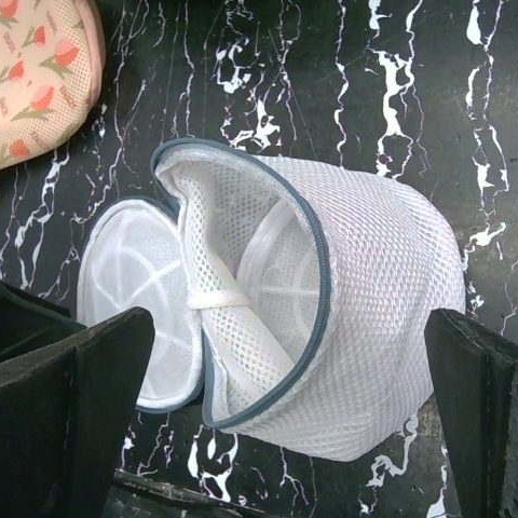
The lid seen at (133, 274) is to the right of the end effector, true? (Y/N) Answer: N
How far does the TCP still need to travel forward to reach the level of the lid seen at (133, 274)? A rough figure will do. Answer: ~12 cm
